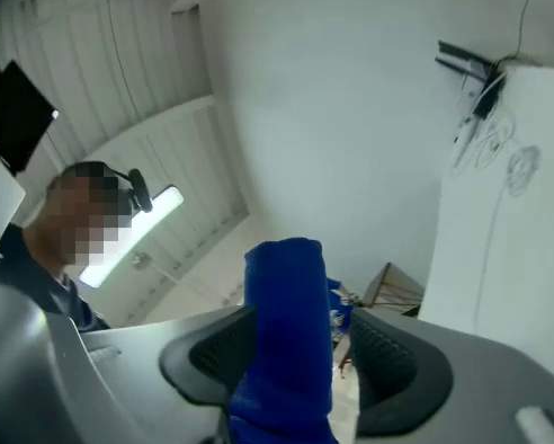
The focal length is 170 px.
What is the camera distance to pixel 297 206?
1.680 meters

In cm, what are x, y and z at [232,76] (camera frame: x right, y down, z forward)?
(-39.1, -114.2, 111.0)

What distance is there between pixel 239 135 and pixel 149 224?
114.9 centimetres

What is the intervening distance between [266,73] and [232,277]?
3.272 m

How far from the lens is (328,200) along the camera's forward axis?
4.348 feet

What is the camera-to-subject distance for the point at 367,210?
1110 mm

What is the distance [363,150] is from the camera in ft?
2.823

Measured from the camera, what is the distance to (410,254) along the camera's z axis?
1045 millimetres

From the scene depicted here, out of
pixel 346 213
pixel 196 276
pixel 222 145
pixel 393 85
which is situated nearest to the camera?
pixel 393 85

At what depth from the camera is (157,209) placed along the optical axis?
1.331 meters

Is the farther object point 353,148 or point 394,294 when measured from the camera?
point 394,294

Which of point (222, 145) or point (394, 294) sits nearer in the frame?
point (394, 294)

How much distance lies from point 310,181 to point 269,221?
1.146 metres

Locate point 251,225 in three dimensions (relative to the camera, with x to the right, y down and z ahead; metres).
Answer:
(-0.451, 0.069, 3.029)

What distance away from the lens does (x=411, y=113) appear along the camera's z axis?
1.818 ft

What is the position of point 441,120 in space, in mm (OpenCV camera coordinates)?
(706, -468, 470)

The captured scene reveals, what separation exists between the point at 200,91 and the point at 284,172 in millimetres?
1187

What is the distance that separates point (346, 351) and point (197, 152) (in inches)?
90.71

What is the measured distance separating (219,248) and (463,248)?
8.302ft

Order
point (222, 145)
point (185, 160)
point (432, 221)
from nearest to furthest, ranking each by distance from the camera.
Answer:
point (432, 221) → point (185, 160) → point (222, 145)

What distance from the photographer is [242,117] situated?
53.87 inches

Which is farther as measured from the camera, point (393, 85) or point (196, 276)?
point (196, 276)

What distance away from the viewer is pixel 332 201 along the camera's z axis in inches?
51.27
